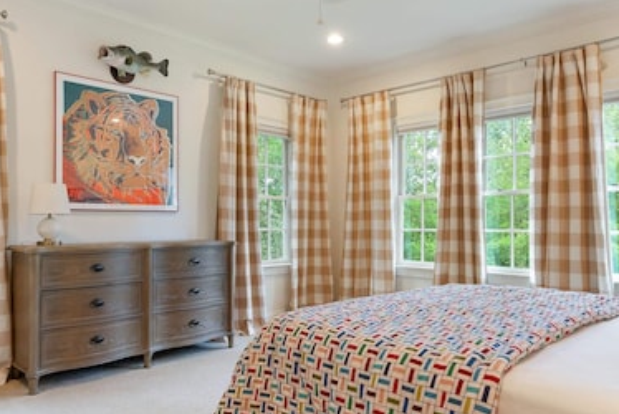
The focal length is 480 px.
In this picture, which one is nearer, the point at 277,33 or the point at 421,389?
the point at 421,389

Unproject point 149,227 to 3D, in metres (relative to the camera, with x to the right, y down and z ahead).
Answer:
(-1.34, 0.18, 4.03)

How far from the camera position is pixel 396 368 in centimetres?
132

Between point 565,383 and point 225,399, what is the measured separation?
114 centimetres

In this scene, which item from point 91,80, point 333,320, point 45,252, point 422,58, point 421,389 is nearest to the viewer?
point 421,389

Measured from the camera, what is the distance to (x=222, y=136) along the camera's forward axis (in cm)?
437

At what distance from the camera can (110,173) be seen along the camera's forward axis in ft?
12.4

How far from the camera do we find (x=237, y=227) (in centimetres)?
445

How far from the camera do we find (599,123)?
3516mm

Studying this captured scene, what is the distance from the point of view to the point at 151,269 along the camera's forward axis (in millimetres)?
3555

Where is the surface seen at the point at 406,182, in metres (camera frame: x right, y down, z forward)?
(1.02, -0.25, 5.00)

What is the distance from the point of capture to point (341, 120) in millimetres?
5427

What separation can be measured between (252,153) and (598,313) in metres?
3.26

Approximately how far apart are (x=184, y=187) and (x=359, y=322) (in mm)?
2959

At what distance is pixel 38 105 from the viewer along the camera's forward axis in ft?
11.4

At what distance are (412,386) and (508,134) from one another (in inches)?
137

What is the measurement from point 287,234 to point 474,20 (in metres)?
2.69

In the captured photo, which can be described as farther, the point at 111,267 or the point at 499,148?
the point at 499,148

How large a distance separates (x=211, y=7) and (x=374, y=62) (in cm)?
192

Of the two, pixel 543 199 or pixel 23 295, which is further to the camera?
pixel 543 199

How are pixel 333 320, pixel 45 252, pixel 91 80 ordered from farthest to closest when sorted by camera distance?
pixel 91 80, pixel 45 252, pixel 333 320

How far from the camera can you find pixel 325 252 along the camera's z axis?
5.18m

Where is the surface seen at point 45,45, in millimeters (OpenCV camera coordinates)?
(-1914, -1168, 3506)
